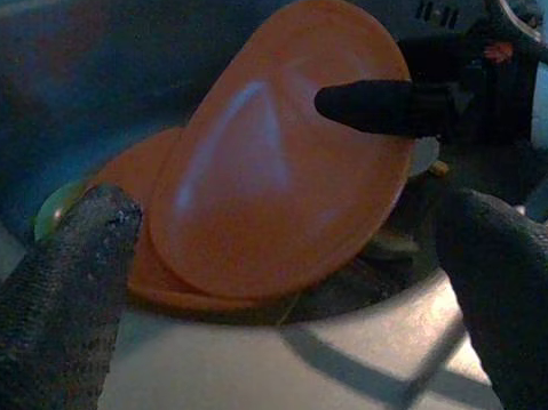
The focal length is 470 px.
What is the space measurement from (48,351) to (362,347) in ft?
0.354

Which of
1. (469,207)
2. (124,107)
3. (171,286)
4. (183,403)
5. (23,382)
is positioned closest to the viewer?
(23,382)

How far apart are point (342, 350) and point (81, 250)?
99 mm

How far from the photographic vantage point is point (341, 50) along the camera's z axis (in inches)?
11.68

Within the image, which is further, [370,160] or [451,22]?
[451,22]

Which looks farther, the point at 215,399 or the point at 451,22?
the point at 451,22

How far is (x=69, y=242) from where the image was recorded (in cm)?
7.5

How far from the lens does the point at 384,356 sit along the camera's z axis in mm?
150

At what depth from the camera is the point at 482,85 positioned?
9.12 inches

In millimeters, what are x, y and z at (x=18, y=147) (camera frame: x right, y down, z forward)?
(-202, -45, 360)

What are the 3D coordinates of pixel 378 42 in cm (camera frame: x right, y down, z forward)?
(6.1, -9.6, 27.6)

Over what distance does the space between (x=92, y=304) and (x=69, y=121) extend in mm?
370

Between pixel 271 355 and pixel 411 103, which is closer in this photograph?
pixel 271 355

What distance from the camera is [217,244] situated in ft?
0.852

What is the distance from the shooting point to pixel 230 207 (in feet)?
0.904

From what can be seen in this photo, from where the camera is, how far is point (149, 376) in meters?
0.136

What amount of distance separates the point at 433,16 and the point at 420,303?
0.408 meters

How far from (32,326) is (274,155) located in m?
0.232

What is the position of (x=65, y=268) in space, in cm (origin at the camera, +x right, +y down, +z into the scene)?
(-3.1, 1.0, 7.0)

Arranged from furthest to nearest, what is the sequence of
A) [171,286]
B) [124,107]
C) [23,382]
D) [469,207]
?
1. [124,107]
2. [171,286]
3. [469,207]
4. [23,382]

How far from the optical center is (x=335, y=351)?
150mm

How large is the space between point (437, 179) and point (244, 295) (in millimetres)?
233

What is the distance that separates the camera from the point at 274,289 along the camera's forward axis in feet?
0.779
